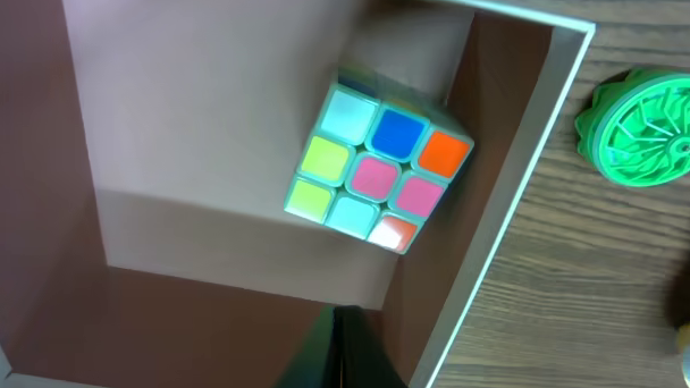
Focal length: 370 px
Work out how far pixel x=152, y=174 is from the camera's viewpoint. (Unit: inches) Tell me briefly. Approximately 8.2 inches.
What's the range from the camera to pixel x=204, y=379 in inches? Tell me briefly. Somewhere near 7.6 inches.
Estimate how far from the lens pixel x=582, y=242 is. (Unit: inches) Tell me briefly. 8.7 inches or so.
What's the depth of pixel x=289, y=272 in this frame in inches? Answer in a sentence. It's about 9.4 inches away.
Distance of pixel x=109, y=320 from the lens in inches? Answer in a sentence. The depth is 8.2 inches.
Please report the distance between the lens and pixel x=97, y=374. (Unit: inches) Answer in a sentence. Pixel x=97, y=374 sits about 7.2 inches away.
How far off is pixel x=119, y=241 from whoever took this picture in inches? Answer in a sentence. That's 9.1 inches.
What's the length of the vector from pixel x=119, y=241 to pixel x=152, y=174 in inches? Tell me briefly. 2.3 inches or so.
